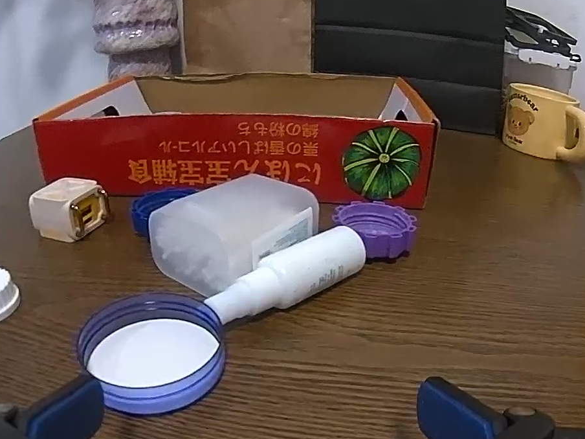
1. Which one is deeper in the image, the yellow bear mug or the white container at pixel (x=208, y=238)?
yellow bear mug
2. Give me the longest visible dimension of the white container at pixel (x=208, y=238). (in cm)
10.1
3. Estimate depth: the purple lid at pixel (x=384, y=226). (in cm)
29.1
